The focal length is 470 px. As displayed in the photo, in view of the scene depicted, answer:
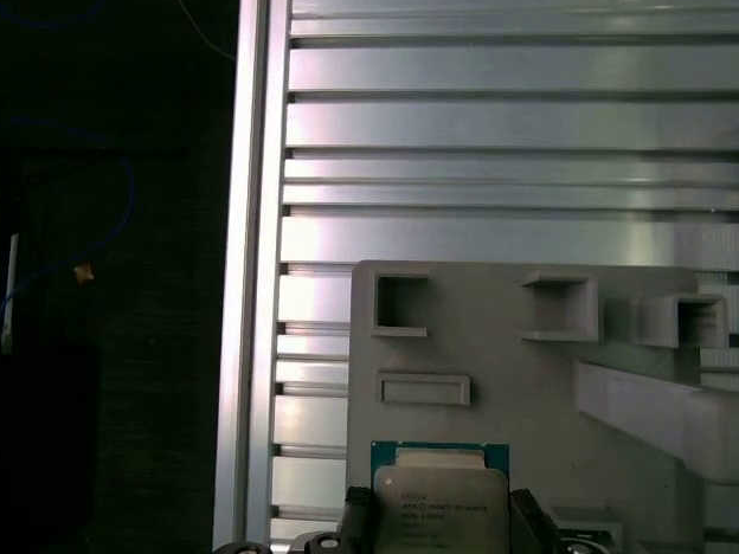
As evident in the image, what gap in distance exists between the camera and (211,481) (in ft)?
3.615

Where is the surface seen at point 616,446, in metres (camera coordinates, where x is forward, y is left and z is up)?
(0.282, -0.151, -0.104)

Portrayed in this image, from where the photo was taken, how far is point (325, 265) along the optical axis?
31.2 centimetres

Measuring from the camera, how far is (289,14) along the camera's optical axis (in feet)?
1.073

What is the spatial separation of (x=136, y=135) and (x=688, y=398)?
4.369ft

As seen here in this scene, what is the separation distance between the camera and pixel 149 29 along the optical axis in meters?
1.240

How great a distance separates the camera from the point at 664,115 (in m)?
0.304

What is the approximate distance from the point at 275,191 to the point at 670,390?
0.248 m

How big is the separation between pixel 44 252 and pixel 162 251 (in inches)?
12.24

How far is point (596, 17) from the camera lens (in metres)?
0.312

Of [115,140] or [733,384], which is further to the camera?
[115,140]

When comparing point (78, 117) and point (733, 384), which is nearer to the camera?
point (733, 384)

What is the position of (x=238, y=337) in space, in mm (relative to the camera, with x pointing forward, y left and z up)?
(307, 86, -40)

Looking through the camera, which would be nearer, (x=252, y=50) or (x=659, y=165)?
(x=659, y=165)

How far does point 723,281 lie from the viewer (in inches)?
11.54

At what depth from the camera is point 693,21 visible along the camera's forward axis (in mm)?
307

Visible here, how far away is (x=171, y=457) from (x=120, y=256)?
51.5 cm
